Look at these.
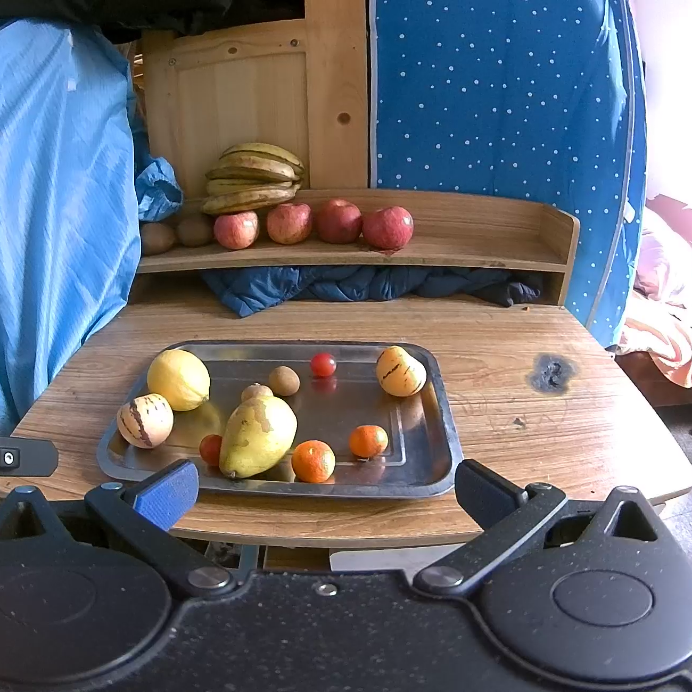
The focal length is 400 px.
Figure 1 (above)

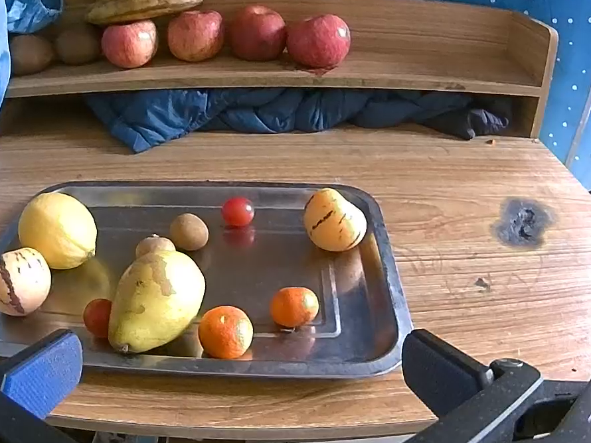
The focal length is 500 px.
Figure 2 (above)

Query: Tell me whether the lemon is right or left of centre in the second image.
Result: Left.
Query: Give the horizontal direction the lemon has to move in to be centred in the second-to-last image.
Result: Right.
